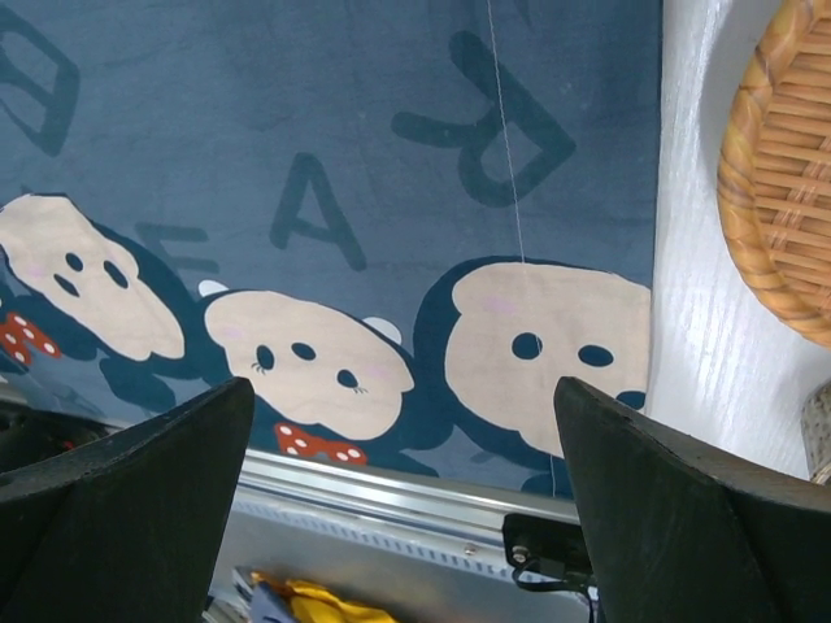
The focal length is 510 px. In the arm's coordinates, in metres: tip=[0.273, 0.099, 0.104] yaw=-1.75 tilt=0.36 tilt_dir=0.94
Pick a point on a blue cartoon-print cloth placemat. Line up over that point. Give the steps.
Blue cartoon-print cloth placemat: pixel (261, 191)
Going straight down, the gripper lands at: (473, 232)
Offset right in the image ≈ -0.100 m
Offset up in the image ≈ 0.001 m
Image right, in the arm's axes = (cos(yaw), sin(yaw)) = (cos(-1.75), sin(-1.75)) = (-0.178, -0.984)
Image up, in the arm's axes = (-sin(yaw), cos(yaw)) = (0.984, -0.178)
Move = offset right * image right + offset up * image up = -0.100 * (-0.178, -0.984) + 0.001 * (0.984, -0.178) = (0.019, 0.098) m
New position = tip + move = (0.273, 0.099) + (0.019, 0.098) = (0.292, 0.197) m
Distance to move = sqrt(0.019^2 + 0.098^2) = 0.100 m
Lined up to begin with (within 0.02 m)? 0.100 >= 0.02, so no
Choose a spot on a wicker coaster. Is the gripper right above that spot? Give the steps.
Wicker coaster: pixel (774, 168)
Going straight down, the gripper lands at: (473, 232)
Offset right in the image ≈ 0.091 m
Offset up in the image ≈ 0.050 m
Image right, in the arm's axes = (cos(yaw), sin(yaw)) = (cos(-1.75), sin(-1.75)) = (-0.178, -0.984)
Image up, in the arm's axes = (-sin(yaw), cos(yaw)) = (0.984, -0.178)
Move = offset right * image right + offset up * image up = 0.091 * (-0.178, -0.984) + 0.050 * (0.984, -0.178) = (0.033, -0.098) m
New position = tip + move = (0.273, 0.099) + (0.033, -0.098) = (0.306, 0.001) m
Distance to move = sqrt(0.033^2 + (-0.098)^2) = 0.103 m
Lined up (within 0.02 m)? 0.103 >= 0.02, so no
